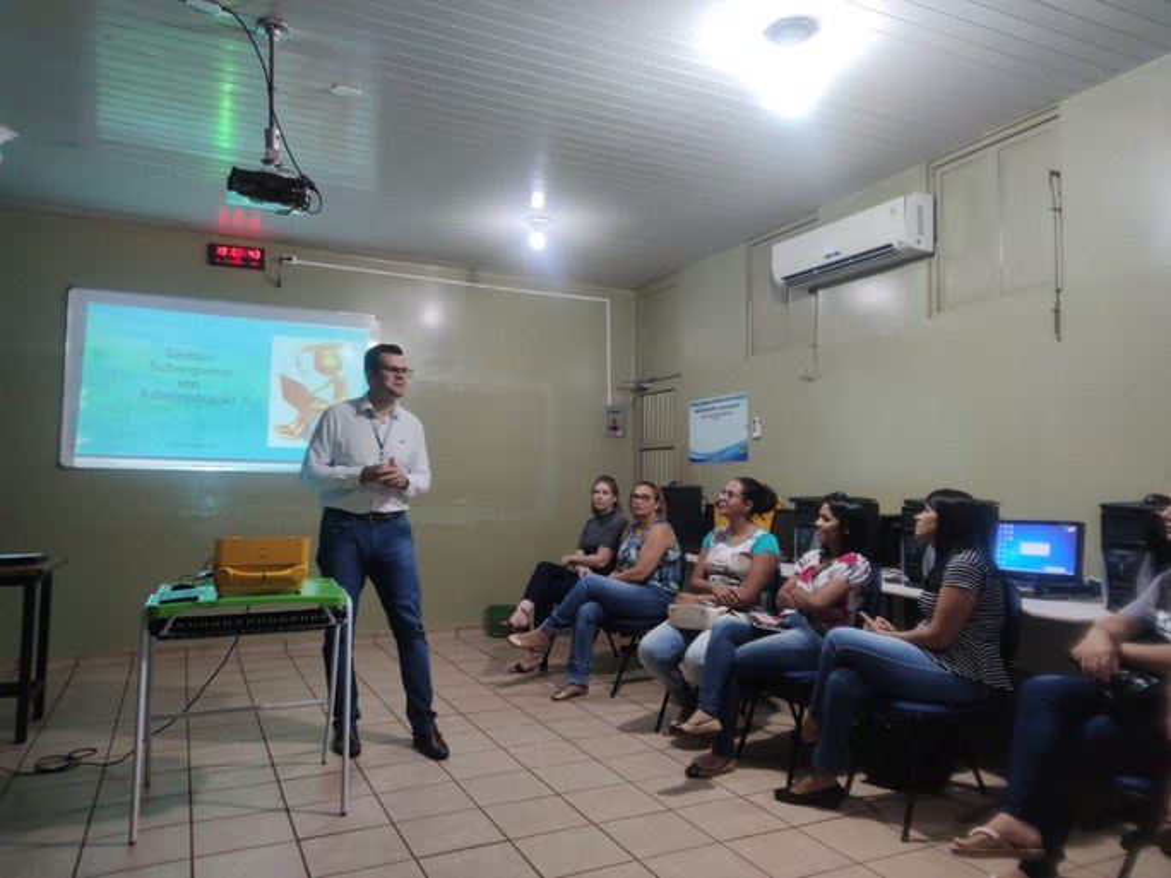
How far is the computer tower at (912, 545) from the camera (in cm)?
314.1
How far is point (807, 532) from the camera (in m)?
3.844
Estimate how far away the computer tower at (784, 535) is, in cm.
406.2
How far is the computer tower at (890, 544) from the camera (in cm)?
353.7
